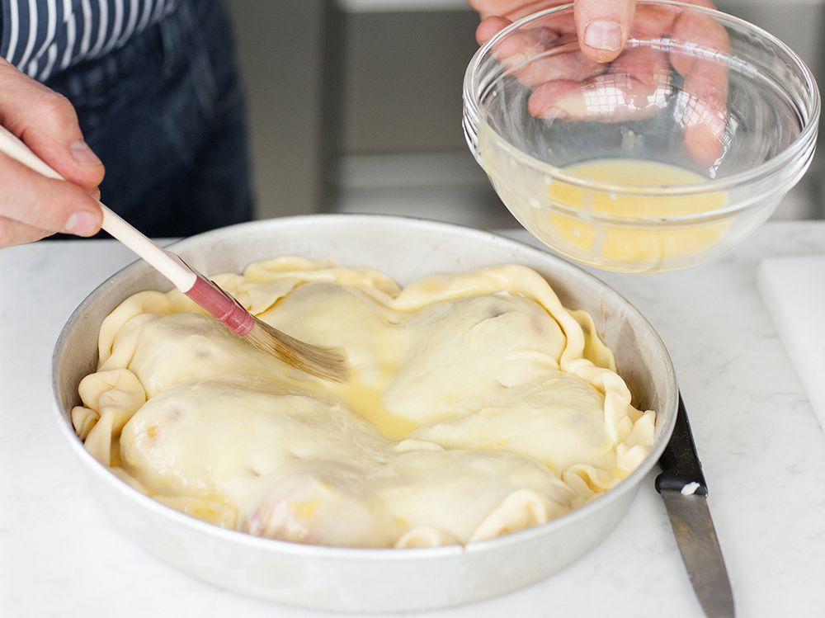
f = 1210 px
Of the brush bristles located at (298, 352) and the round metal cake pan located at (369, 566), which one is farther from the camera? As for the round metal cake pan located at (369, 566) and the brush bristles located at (298, 352), the farther away is the brush bristles.
Depth of the black knife handle located at (681, 459) from the viewer? A rough figure will do. The distance between the lens and the black knife handle located at (681, 459) is 0.56 m.
how far away is the round metal cake pan located at (369, 566) from the brush bristles located at (298, 352)
A rough figure will do. A straight line from the brush bristles located at (298, 352) to the round metal cake pan located at (369, 566) would be 0.14 m long.
In the real world, how wide is the black knife handle located at (681, 459)? A rough figure will do. The span of the black knife handle located at (681, 459) from edge to edge is 0.02 m.
Can u tell how long the brush bristles located at (298, 352) is
A rough figure will do. The longest side of the brush bristles located at (298, 352) is approximately 0.05 m.
